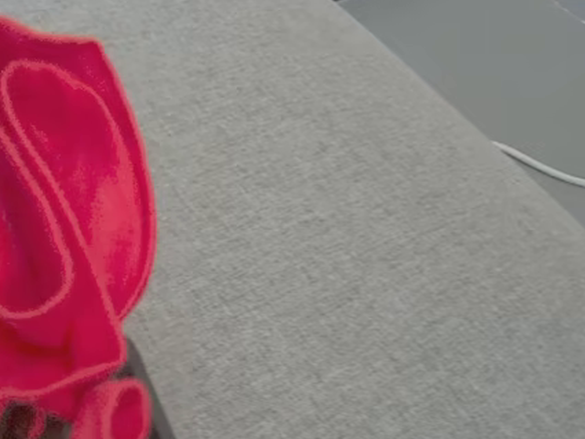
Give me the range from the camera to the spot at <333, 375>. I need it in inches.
About 7.6 inches.
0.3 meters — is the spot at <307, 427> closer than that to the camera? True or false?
True.
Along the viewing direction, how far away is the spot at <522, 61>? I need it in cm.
About 92.8 centimeters.
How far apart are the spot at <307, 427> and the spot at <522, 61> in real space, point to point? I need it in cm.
About 82.3 centimeters.
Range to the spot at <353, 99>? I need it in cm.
About 27.7 centimeters.
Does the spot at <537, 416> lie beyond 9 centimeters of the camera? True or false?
True.
